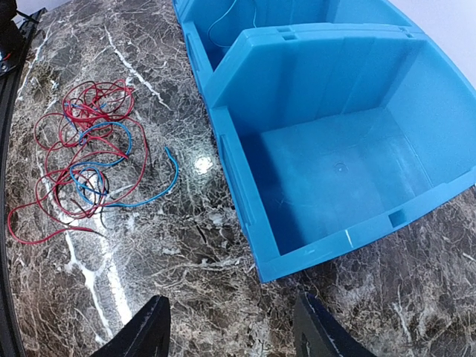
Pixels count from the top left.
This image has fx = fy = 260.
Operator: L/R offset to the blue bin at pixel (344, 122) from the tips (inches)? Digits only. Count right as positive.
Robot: 5
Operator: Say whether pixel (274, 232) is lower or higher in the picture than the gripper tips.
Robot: higher
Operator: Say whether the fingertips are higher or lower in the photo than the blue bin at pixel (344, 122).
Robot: lower
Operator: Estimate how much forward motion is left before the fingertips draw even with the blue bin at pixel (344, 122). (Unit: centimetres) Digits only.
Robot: 20
